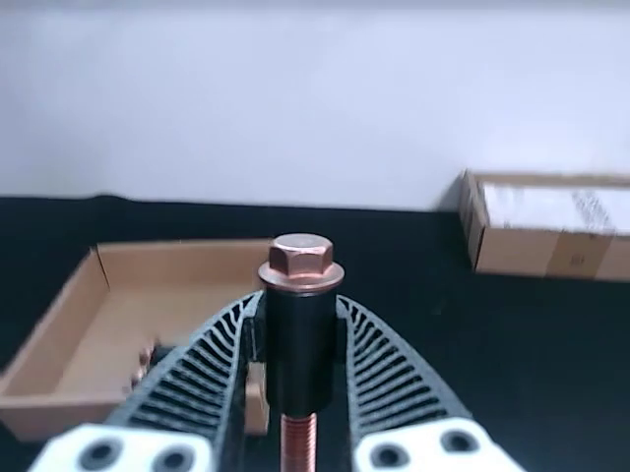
Tell me which of the sleeved bolt at (300, 264) and the surface at (417, 295) sits nearer to the lens.
the sleeved bolt at (300, 264)
If you measured straight from the sleeve at (297, 355) to the surface at (612, 277) with a ruler, what would you get? Roughly is fine.
37 centimeters
If you measured from the camera, would the sleeve at (297, 355) or the surface at (606, 214) be closer?
the sleeve at (297, 355)
Give me the depth of the surface at (612, 277). Roughly is fine.
39 centimeters
Is the surface at (136, 129) in front of the surface at (472, 320), as seen from the camera? True or false?
false
